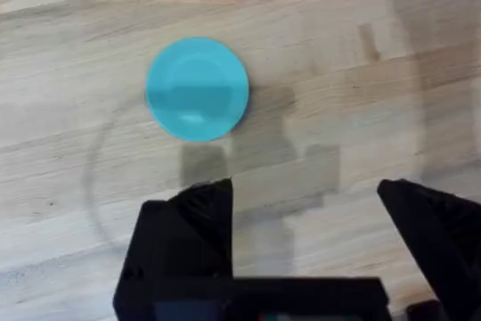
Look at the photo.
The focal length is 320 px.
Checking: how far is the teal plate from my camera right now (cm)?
Roughly 37.0 cm
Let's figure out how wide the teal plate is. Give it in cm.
Roughly 11.7 cm
